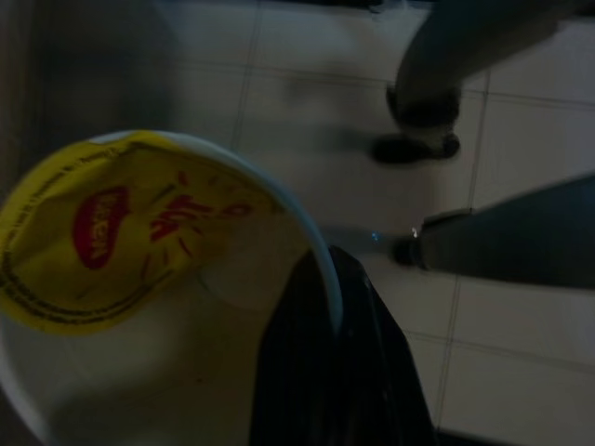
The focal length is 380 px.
**What's the depth to the spot at (47,51)?**
34.1 inches.

**Is the spot at (249,87) set back farther from the camera than the yellow foil lid at pixel (112,231)? True or false? Don't guess: give 'null' if it isn't shown.**
True.

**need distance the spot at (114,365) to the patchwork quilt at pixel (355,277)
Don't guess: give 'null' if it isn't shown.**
null

**Need the closer of the spot at (150,279) and the spot at (101,112) to the camera.**
The spot at (150,279).

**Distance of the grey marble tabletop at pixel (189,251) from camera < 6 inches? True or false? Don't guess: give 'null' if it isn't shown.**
null

